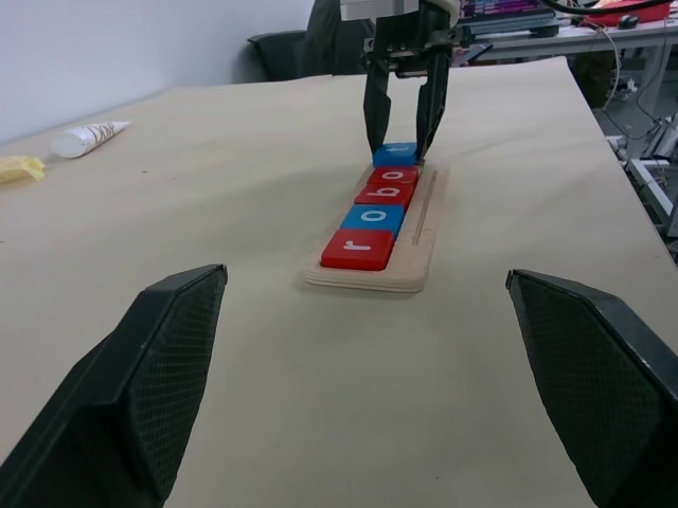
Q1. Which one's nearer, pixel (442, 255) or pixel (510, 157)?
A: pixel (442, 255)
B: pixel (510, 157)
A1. A

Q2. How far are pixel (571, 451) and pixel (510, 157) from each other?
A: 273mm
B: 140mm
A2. A

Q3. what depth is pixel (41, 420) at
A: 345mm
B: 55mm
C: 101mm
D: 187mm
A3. B

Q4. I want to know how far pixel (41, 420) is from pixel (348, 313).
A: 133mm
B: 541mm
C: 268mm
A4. A

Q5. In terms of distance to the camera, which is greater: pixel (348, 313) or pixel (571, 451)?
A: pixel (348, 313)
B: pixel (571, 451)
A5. A

